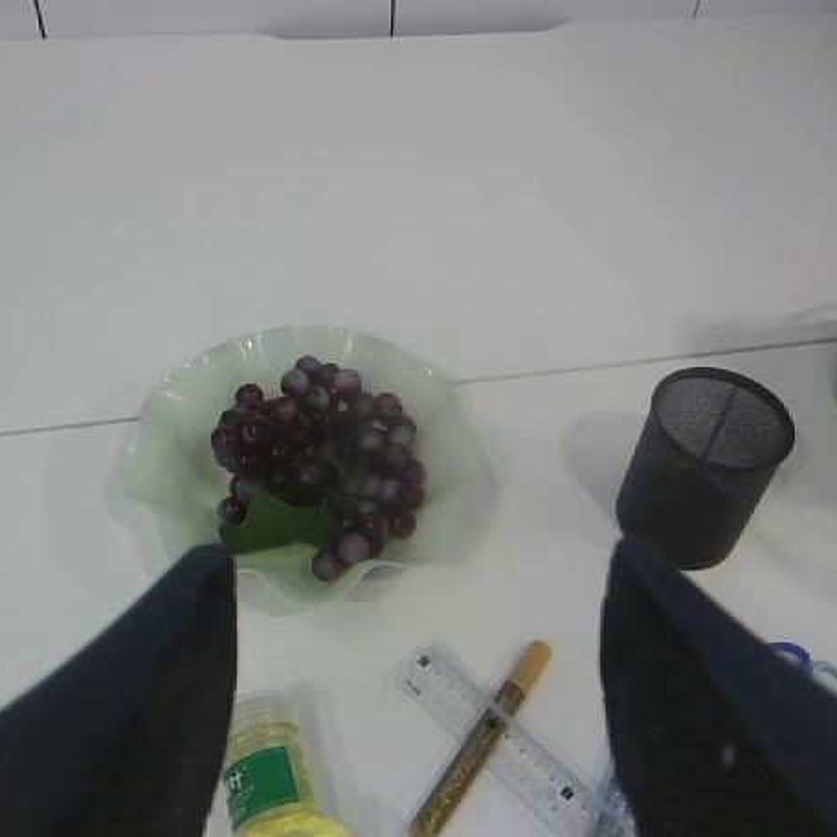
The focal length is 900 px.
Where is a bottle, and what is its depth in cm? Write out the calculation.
Position in the image: (268, 786)
Endpoints: (229, 798), (307, 761)
Size in the image = √((307 - 229)² + (798 - 761)²) = 86 px
Real size ≈ 3.9 cm
Distance from the camera = focal length · real size / size in the image = 900 · 3.9 / 86 = 40.8 cm
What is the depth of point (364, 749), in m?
0.487
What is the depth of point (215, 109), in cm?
94.2
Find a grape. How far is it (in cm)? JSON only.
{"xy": [325, 566], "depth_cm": 53.6}
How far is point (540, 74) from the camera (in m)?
1.033
